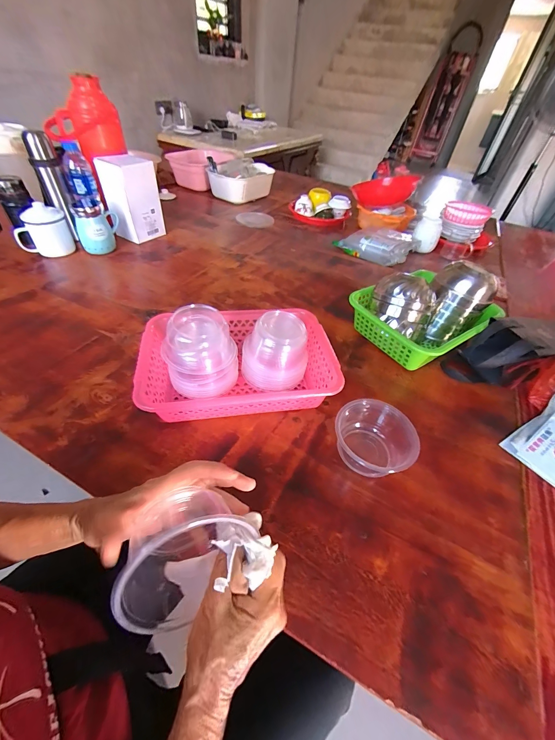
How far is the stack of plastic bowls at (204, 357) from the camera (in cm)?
48.3
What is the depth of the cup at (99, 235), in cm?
82.1
